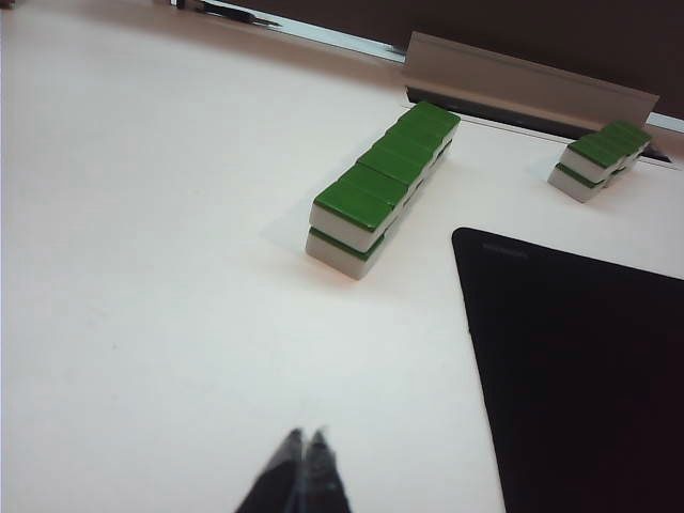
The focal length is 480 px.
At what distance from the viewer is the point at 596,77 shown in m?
0.698

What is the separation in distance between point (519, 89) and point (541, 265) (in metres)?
0.385

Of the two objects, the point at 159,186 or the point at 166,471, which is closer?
the point at 166,471

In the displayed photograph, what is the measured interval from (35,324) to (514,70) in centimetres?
62.9

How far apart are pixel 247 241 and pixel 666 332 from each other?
30.9cm

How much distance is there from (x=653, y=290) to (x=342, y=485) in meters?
0.318

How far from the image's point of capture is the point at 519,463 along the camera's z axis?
243mm

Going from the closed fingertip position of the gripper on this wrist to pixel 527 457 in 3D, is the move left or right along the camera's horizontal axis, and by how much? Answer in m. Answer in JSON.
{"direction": "right", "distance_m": 0.098}

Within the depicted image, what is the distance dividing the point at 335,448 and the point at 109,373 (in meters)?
0.111

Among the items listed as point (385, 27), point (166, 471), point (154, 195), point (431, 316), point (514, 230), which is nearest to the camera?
point (166, 471)

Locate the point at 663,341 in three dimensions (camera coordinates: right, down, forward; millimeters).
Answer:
(223, 60, 348)

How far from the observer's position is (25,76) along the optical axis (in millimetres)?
409

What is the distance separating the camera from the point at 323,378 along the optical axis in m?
0.255

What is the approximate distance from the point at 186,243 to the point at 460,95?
477mm

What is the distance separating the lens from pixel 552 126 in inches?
25.52

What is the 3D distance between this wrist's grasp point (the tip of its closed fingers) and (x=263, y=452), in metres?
0.136

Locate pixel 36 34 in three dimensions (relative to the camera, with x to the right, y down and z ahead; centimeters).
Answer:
(-30.8, -21.9, 47.4)

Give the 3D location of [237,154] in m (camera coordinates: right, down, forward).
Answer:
(-0.093, -0.085, 0.400)

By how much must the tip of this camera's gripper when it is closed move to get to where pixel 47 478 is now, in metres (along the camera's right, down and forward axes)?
(-0.109, 0.048, 0.094)

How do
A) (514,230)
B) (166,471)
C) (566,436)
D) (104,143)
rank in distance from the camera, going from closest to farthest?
(166,471) → (566,436) → (104,143) → (514,230)

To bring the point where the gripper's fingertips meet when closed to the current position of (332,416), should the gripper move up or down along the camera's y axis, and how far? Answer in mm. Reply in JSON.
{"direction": "down", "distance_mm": 41}

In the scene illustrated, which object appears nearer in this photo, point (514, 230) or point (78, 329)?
point (78, 329)

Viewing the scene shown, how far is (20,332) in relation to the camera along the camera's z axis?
23.2 cm

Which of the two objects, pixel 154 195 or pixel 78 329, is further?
pixel 154 195

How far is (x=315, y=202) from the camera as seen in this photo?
302 mm

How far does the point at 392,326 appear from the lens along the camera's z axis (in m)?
0.296

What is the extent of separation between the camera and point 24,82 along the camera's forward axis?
1.318ft
